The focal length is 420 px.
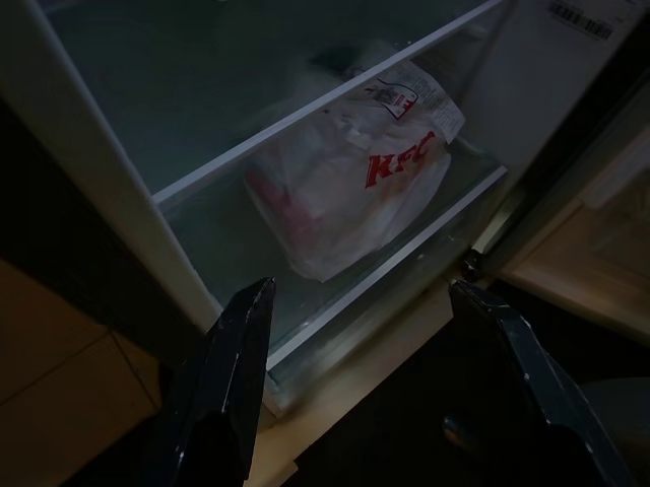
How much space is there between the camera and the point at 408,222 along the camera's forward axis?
1.621 ft

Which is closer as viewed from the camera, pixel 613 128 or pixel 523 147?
pixel 613 128

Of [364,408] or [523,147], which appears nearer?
[523,147]

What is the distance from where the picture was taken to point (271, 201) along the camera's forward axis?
1.319 ft

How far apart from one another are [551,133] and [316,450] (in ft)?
1.82

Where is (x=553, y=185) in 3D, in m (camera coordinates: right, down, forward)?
(0.271, -0.070, 0.494)

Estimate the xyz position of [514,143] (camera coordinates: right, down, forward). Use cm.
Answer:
(23.4, -12.5, 51.6)

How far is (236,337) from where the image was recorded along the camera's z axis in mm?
80

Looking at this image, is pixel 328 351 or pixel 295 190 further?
pixel 328 351

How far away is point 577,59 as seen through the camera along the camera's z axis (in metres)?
0.40

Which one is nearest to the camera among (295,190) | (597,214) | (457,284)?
(457,284)

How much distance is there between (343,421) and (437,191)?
1.284 feet

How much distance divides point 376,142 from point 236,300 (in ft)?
1.13

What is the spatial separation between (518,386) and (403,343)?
0.68m

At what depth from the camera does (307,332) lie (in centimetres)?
45.3

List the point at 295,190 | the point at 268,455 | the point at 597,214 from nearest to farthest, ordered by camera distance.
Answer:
the point at 295,190
the point at 597,214
the point at 268,455

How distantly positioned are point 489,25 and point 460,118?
0.10 meters

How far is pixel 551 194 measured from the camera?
495 mm

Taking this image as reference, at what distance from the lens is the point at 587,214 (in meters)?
0.50

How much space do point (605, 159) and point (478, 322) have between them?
429 mm

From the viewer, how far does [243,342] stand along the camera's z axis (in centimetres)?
8.0

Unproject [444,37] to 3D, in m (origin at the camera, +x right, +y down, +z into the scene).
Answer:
(0.105, -0.186, 0.370)

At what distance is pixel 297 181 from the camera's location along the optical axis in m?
0.40
